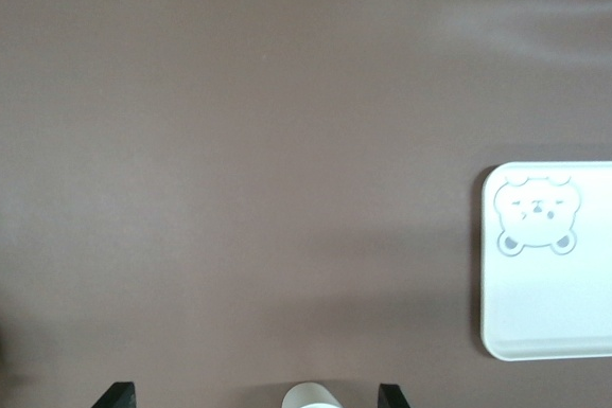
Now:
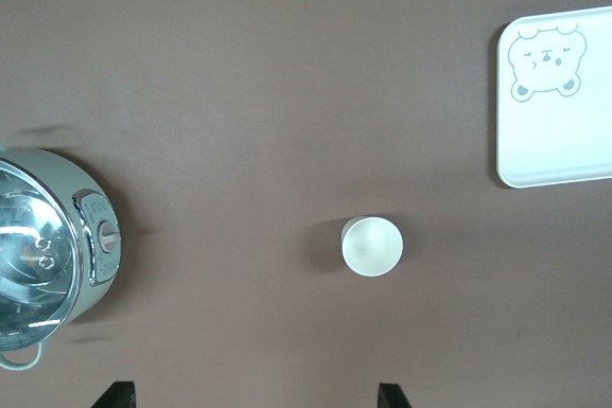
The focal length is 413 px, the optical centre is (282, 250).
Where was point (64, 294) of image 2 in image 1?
out of view
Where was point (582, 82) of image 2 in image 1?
[578, 240]
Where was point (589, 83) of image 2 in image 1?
[585, 242]
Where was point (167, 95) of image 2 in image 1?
[69, 209]
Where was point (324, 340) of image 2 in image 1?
out of view
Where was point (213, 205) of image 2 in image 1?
[115, 352]
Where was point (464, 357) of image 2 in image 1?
out of view
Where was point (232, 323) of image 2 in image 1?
out of view
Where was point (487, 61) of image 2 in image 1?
[470, 206]
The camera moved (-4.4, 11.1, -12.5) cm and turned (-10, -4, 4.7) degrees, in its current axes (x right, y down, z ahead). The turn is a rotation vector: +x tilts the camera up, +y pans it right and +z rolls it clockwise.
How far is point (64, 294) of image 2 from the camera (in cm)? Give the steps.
In image 1: out of view, so can't triangulate
Estimated depth: about 52.0 cm
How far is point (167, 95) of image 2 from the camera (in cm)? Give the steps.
In image 1: (69, 209)
Lens distortion: small
Corrected for the turn = (69, 209) rotated by (10, 4, -4.7) degrees = (93, 154)
Disparity in x = 93 - 167 = -74 px
Pixels from centre = 93 - 282 = -189 px
Depth = (focal length * move right - pixels from centre * move ahead) / disparity = (413 * (-4.4) - (-189) * (-12.5)) / (-74) = (-1817.2 - 2362.5) / (-74) = -4179.7 / (-74) = 56.5 cm
